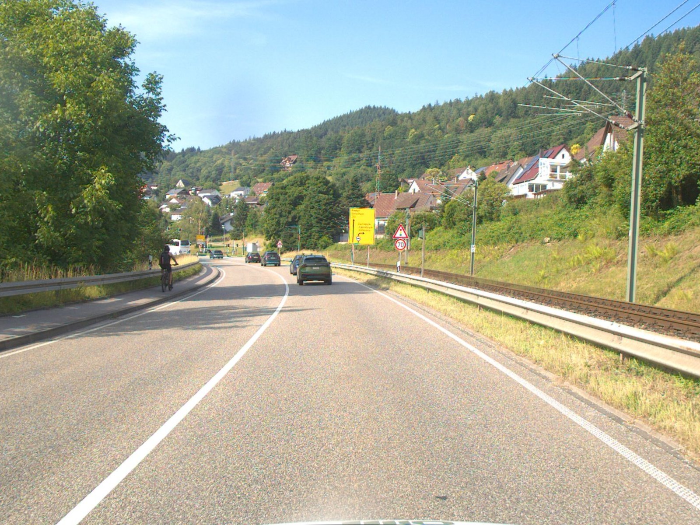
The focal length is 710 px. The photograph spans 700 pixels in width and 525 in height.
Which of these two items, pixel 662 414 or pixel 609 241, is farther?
pixel 609 241

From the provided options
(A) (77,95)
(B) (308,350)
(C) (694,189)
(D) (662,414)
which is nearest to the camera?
(D) (662,414)

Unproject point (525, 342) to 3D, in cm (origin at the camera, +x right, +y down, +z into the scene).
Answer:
(264, 114, 1059)

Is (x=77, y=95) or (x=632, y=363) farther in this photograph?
(x=77, y=95)

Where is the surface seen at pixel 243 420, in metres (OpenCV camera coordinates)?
(-0.96, 1.35, 6.39)

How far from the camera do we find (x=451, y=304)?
17.9 metres

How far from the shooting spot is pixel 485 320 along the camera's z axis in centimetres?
1394

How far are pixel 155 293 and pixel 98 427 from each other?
20002mm

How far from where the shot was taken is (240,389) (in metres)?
7.93

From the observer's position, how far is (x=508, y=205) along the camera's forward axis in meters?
79.4

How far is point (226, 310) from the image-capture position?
18.9 m

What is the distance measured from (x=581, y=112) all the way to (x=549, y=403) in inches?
772

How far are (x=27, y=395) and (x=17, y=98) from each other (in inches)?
778

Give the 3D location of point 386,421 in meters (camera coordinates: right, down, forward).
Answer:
(0.32, 1.35, 6.30)

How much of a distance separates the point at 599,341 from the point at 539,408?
2.76m

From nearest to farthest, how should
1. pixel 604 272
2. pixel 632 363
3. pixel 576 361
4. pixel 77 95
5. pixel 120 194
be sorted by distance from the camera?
pixel 632 363 < pixel 576 361 < pixel 77 95 < pixel 120 194 < pixel 604 272

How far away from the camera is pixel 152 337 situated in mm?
12826

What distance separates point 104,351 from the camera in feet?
35.9

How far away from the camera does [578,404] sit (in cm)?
708

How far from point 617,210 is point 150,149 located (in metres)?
27.8

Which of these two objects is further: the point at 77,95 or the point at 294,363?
the point at 77,95

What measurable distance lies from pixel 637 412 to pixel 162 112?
2439 cm

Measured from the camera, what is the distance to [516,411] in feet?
22.1
